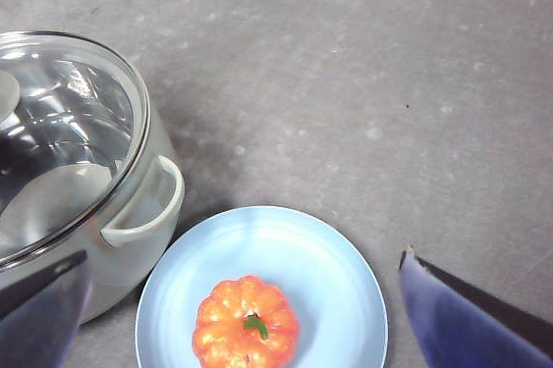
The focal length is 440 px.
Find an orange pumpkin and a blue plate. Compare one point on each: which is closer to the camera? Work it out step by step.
Orange pumpkin: pixel (246, 333), depth ≈ 31.2 cm
Blue plate: pixel (283, 246), depth ≈ 40.0 cm
Depths: 31.2 < 40.0
Answer: orange pumpkin
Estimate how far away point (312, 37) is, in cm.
55.9
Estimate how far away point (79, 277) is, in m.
0.116
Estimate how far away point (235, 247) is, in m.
0.402
